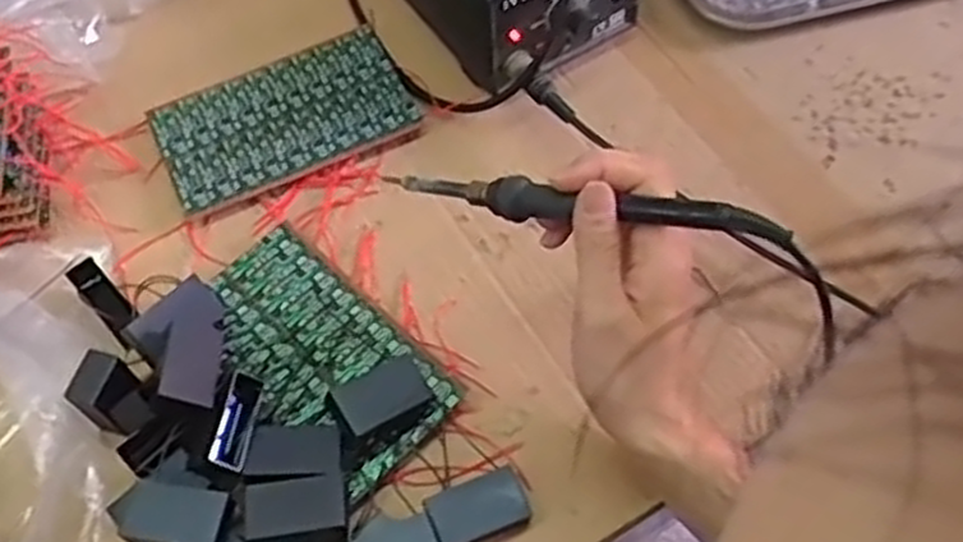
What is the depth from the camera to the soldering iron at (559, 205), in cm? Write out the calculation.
Edge pixels: (403, 188), (777, 223)
Physical size parallel to the image plane: about 18.1 cm
Apparent size = sqrt((777 - 403)^2 + (223 - 188)^2) = 376 px
Focal length: about 940 px
Depth = focal length * physical size / apparent size = 940 * 18.1 / 376 = 45.2 cm
